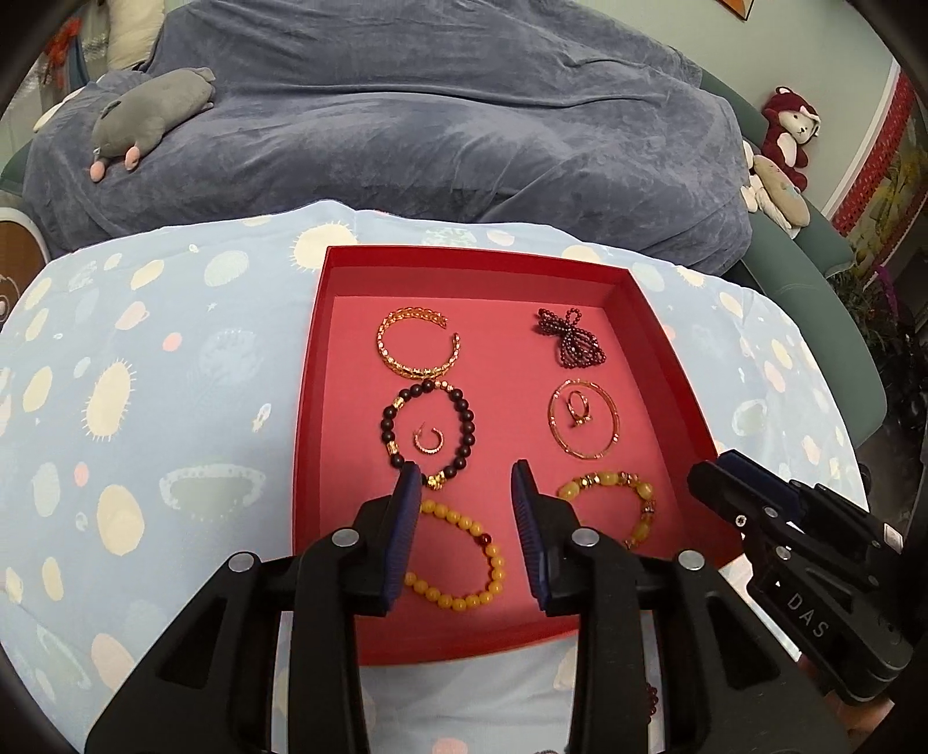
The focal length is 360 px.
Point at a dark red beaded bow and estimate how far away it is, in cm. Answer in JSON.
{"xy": [572, 337], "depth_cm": 27.0}
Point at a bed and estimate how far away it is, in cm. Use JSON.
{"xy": [406, 116], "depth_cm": 63.4}
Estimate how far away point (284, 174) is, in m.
0.57
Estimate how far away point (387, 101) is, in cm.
67.6
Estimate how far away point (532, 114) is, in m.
0.83
